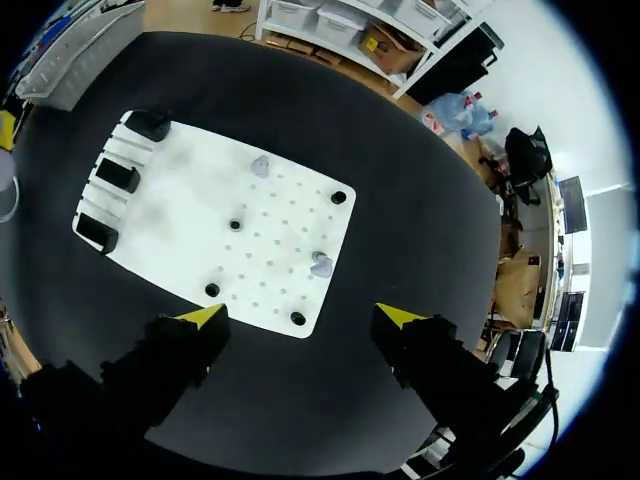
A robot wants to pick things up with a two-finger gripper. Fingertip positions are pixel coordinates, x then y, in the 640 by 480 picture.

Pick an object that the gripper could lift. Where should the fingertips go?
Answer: [[295, 251], [335, 275]]

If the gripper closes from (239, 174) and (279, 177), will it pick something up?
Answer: Yes

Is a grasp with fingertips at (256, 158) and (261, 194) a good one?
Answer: Yes

